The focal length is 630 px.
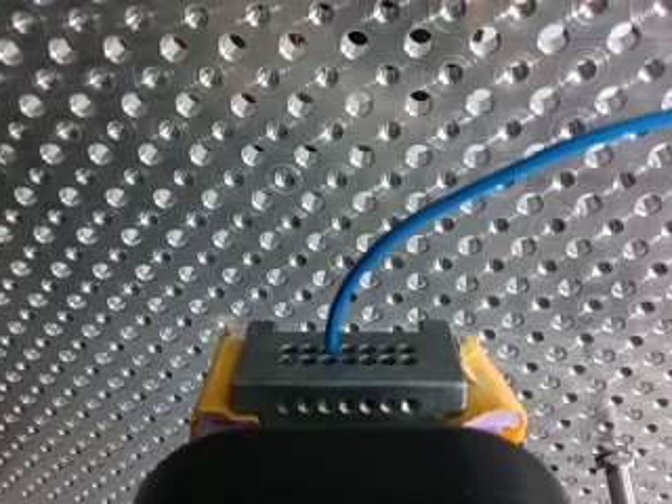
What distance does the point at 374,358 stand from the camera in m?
0.11

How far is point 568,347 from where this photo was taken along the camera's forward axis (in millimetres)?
275

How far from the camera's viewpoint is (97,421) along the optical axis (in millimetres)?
364

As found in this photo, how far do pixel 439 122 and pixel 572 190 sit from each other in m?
0.05

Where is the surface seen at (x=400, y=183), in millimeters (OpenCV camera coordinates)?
(24, -25, 234)

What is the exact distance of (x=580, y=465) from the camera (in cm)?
32.9

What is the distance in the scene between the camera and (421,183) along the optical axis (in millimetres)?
232

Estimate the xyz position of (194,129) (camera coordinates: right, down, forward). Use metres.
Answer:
(-0.051, -0.044, 0.230)

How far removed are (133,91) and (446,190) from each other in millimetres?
117

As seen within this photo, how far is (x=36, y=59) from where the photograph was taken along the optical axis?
221mm

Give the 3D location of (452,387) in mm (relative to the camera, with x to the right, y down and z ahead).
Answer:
(20, 23, 107)

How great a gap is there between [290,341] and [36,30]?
16.1 centimetres

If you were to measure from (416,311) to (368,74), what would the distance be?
0.364 ft

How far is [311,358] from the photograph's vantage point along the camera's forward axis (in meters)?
0.11

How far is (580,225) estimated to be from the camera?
0.767ft

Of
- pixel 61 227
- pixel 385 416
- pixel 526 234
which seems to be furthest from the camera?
pixel 61 227

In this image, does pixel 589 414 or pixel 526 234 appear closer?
pixel 526 234

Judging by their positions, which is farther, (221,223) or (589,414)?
(589,414)

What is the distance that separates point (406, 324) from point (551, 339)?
6.2cm

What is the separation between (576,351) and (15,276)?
0.26 meters

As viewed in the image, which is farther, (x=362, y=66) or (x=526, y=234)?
(x=526, y=234)

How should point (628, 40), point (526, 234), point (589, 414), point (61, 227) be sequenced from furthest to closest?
point (589, 414) > point (61, 227) > point (526, 234) > point (628, 40)

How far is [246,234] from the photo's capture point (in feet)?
0.85
